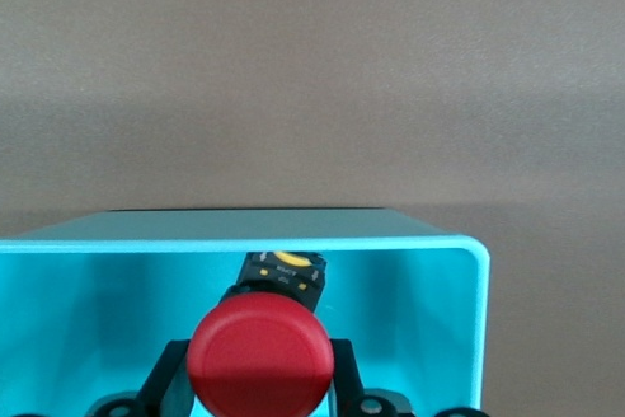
1. Which side edge of the frame is the blue bin located at (74, 305) closest to: left or right?
left
2. To tow the blue bin located at (74, 305) closer to the centre of the photo, which side of it should the rope be tied to, left or right?
right
